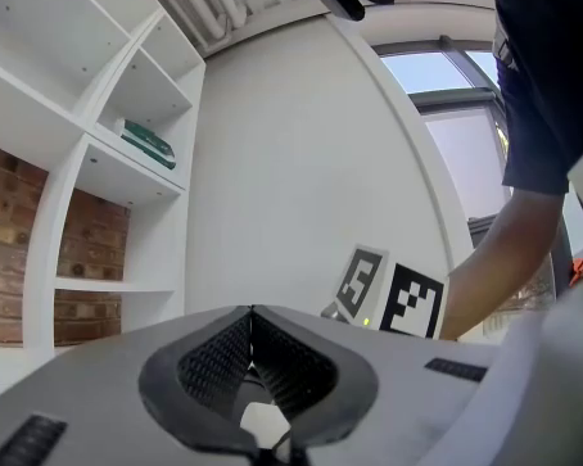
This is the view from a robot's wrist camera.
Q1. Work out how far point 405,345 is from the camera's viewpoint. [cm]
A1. About 7.0 cm.

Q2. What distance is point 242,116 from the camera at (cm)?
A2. 92.2 cm.

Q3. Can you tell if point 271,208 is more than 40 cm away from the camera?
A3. Yep

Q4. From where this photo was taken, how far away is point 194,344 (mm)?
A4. That's 64 mm.

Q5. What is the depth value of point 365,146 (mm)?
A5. Estimated at 751 mm.

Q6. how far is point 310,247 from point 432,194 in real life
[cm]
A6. It's about 49.5 cm.

